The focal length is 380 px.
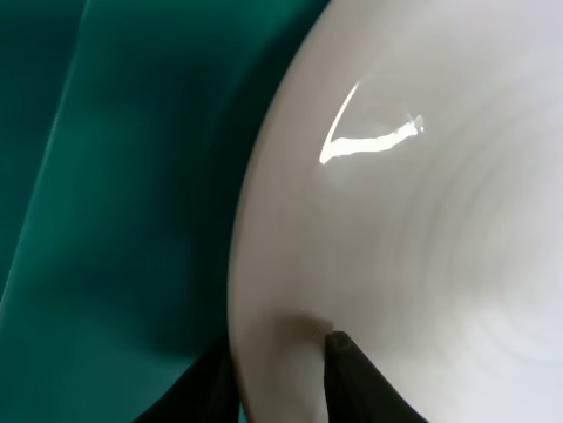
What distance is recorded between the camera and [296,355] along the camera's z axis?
0.091m

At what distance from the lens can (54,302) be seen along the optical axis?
0.093m

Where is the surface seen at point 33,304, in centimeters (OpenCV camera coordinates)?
(-6.0, 2.3, 9.2)

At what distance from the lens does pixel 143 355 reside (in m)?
0.098

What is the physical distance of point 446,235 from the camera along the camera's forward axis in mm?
97

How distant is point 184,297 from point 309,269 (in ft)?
0.106

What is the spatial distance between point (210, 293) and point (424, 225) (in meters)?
0.057

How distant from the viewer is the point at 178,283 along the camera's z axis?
3.75 inches

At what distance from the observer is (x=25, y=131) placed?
0.269 feet

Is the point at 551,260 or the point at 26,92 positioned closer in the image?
the point at 26,92

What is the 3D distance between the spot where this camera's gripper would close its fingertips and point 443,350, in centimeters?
4.5

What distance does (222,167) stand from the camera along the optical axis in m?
0.091

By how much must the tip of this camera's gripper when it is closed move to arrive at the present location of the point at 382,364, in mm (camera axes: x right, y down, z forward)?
(27, 7, 6)

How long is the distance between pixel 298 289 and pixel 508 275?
0.193 feet

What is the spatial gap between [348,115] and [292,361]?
59 millimetres

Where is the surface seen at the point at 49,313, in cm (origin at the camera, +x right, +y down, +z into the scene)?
(-5.7, 2.5, 9.3)

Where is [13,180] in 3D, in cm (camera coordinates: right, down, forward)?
(-5.9, -0.7, 8.4)

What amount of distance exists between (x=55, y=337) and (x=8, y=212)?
33mm

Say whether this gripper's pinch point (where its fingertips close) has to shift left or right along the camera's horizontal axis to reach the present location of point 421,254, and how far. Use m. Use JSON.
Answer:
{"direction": "right", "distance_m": 0.036}

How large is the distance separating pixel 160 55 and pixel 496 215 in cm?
9.2

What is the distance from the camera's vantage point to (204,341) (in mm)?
99

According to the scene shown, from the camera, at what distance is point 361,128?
0.088m
